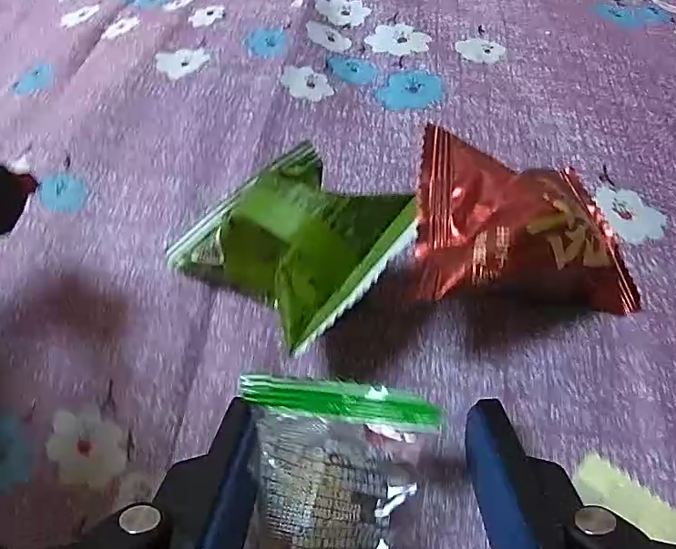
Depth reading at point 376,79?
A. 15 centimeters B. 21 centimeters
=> B
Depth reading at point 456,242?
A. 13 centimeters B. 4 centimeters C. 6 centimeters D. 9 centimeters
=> A
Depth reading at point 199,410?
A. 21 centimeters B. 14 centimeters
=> B
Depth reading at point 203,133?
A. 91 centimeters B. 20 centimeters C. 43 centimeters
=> B
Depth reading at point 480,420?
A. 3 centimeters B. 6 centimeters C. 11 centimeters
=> C
